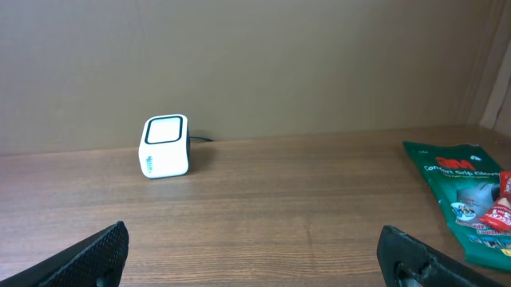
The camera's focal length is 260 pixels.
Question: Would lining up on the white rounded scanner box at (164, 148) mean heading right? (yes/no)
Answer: No.

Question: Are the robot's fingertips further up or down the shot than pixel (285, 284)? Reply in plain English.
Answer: The robot's fingertips are further up in the shot.

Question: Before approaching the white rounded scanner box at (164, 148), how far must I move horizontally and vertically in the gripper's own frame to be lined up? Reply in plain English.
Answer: In the end effector's frame, pointing the fingers straight at the white rounded scanner box at (164, 148) calls for a shift of 0.171 m to the left and 0.142 m down.

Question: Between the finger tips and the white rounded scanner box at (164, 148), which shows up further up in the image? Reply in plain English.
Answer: In the image, the white rounded scanner box at (164, 148) appears further up.

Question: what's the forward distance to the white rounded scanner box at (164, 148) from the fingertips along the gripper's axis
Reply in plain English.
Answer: Projected onto the approach axis, the distance from the fingertips to the white rounded scanner box at (164, 148) comes to 0.367 m.

